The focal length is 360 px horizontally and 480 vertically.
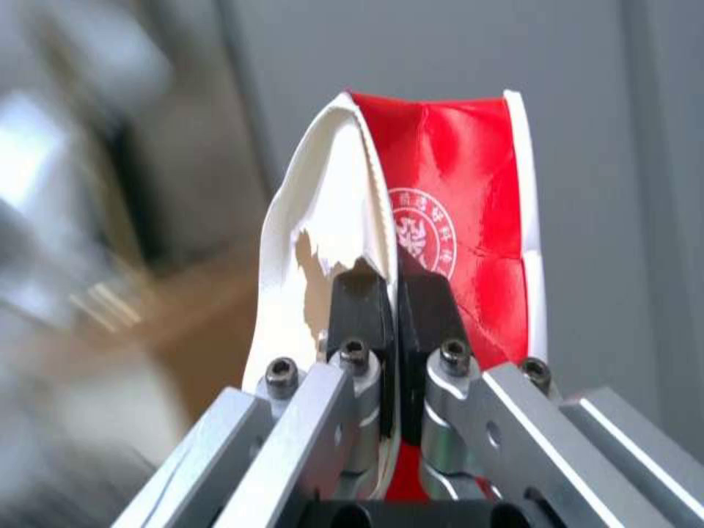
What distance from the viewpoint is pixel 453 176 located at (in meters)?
0.159

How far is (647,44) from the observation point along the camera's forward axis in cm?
39.3

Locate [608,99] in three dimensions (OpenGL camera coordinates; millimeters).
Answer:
(308, 151, -425)

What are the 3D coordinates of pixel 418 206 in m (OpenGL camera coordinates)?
(0.029, 0.020, -0.159)

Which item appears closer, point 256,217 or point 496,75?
point 496,75

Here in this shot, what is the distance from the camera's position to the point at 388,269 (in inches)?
5.18

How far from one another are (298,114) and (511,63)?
1.011 feet

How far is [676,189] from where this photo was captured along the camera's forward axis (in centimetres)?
44.9

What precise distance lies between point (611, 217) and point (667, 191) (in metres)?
0.062

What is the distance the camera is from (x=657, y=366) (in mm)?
431

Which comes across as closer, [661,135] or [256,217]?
[661,135]

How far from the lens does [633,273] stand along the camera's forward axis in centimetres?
50.7

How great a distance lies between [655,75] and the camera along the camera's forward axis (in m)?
0.403

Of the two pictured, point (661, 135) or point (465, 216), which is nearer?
point (465, 216)

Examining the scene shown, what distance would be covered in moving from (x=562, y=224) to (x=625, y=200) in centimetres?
7.7

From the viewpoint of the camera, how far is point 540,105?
1.461ft

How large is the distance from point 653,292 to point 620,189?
139 mm

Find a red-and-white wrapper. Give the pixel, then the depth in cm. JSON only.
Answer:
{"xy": [454, 221], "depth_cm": 15.6}
